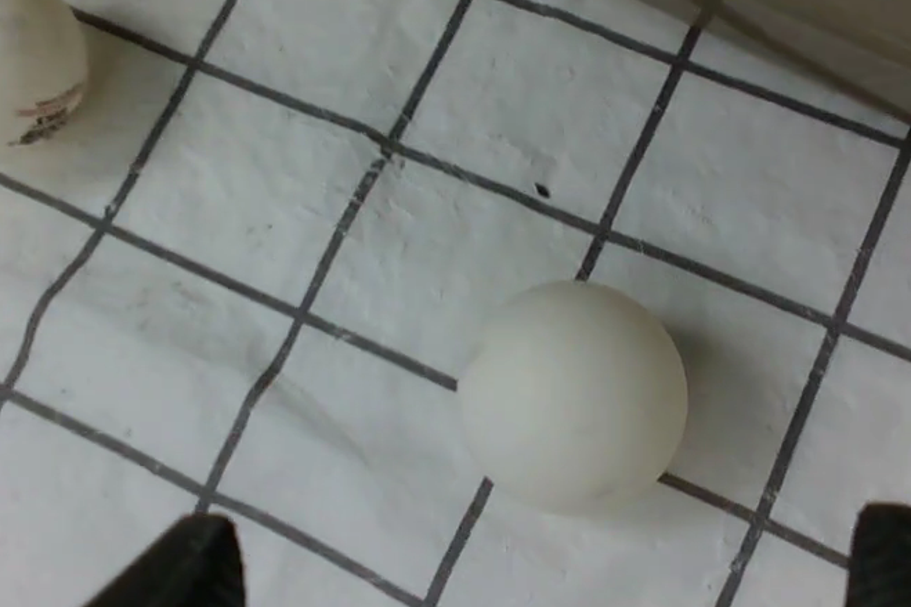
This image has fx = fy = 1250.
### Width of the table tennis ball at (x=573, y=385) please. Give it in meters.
about 0.038 m

